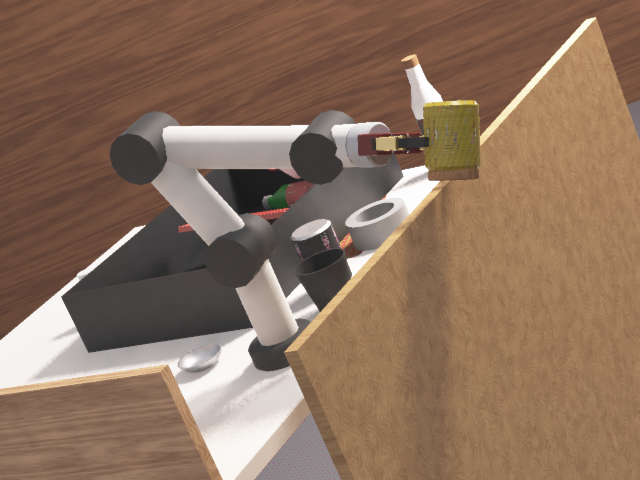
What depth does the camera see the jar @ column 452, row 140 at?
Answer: 2.21 m.
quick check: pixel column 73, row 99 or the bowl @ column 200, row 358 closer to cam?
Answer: The bowl @ column 200, row 358.
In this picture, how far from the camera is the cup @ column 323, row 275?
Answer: 2.57 m.
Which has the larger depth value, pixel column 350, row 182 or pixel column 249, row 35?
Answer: Pixel column 249, row 35.
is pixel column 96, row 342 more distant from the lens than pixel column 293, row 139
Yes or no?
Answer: Yes.
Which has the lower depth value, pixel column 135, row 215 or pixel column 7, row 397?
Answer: Pixel column 7, row 397.
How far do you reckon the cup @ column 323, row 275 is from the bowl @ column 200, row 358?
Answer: 0.26 m.
